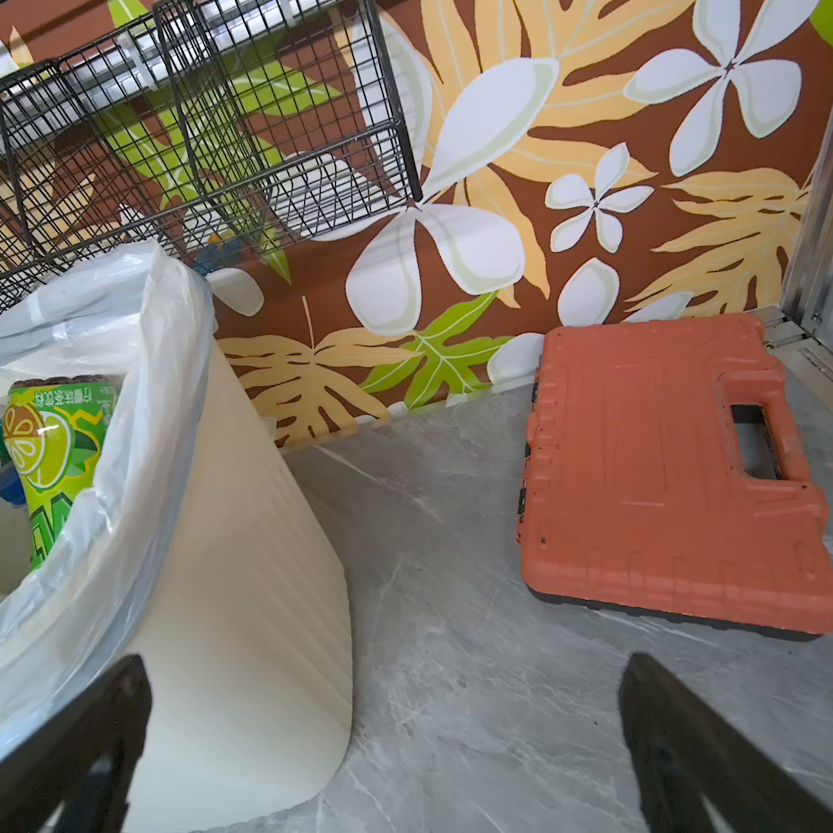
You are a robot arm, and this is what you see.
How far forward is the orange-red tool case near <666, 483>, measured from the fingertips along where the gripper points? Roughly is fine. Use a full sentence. The approach depth from the fingertips to the orange-red tool case near <666, 483> is about 23 centimeters.
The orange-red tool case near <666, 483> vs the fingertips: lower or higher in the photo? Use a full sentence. The orange-red tool case near <666, 483> is higher in the photo.
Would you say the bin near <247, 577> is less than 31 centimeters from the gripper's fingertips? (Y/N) Y.
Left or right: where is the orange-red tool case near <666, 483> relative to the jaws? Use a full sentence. The lateral correction needed for the orange-red tool case near <666, 483> is to the right.
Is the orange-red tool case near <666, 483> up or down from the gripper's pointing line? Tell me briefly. It's down in the gripper's frame.
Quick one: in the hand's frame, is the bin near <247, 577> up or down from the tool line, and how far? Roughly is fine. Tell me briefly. It's 9 centimeters down in the gripper's frame.
